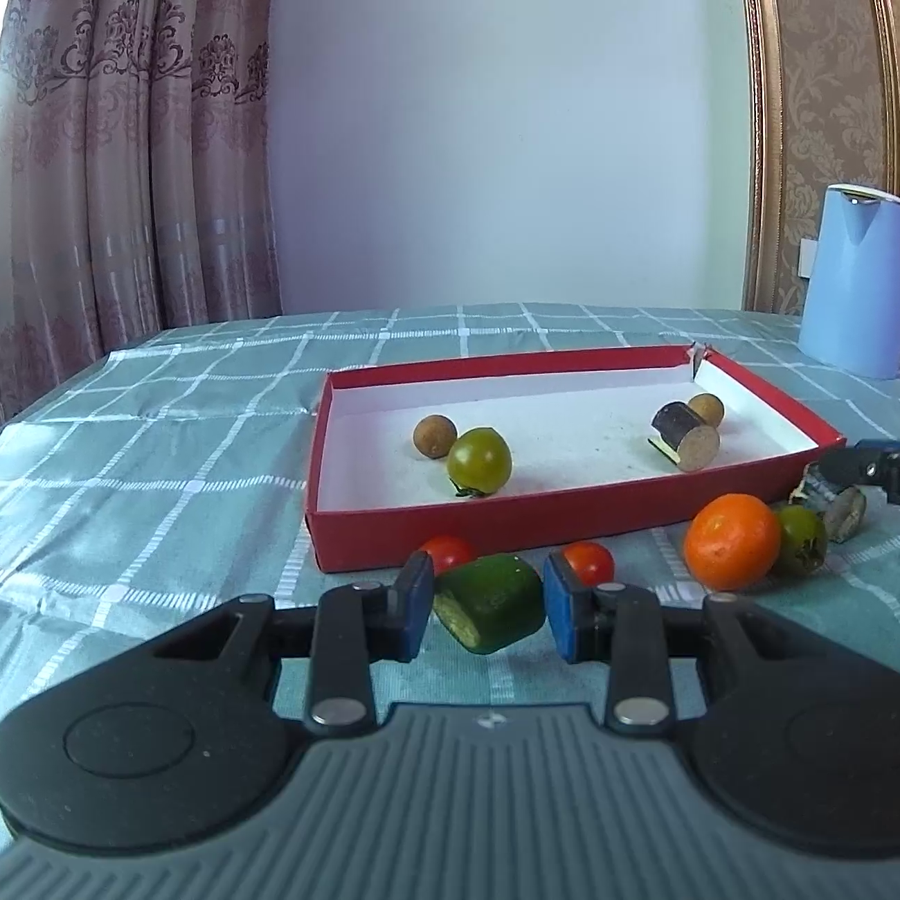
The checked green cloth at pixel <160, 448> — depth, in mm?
The camera is 326 mm from the checked green cloth at pixel <160, 448>.
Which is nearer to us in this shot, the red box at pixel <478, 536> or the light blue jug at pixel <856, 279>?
The red box is nearer the lens.
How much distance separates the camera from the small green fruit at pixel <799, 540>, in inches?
It's 8.0 in away.
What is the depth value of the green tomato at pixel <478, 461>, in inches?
Its depth is about 10.5 in.
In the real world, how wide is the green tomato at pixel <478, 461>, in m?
About 0.035 m, judging by the image.
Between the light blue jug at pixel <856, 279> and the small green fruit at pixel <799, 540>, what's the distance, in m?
approx 0.470 m
